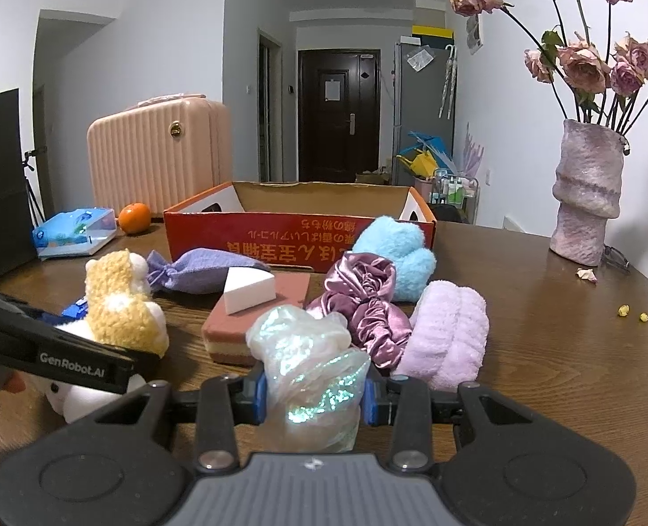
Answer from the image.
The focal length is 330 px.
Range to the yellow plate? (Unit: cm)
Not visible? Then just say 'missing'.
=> missing
The pinkish vase is how far from the camera? (Unit: cm)
Not visible? Then just say 'missing'.
=> About 39.8 centimeters.
